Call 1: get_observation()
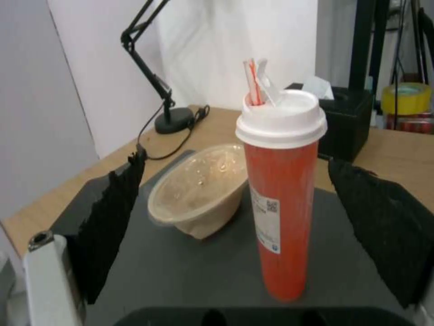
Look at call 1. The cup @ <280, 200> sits 8.3 inches from the camera.
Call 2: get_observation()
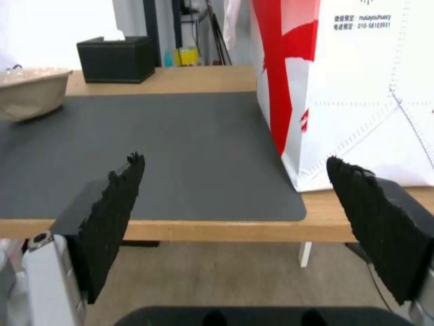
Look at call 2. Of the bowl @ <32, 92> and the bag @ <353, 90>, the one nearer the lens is the bag.
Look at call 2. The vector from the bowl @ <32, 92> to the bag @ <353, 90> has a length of 23.0 inches.
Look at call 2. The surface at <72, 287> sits 2.7 inches from the camera.
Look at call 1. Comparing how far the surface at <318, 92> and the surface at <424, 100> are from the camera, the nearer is the surface at <318, 92>.
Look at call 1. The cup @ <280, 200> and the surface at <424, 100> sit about 28.2 inches from each other.
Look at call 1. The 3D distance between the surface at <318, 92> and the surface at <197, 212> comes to 14.8 inches.
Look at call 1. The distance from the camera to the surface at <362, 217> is 3.9 inches.
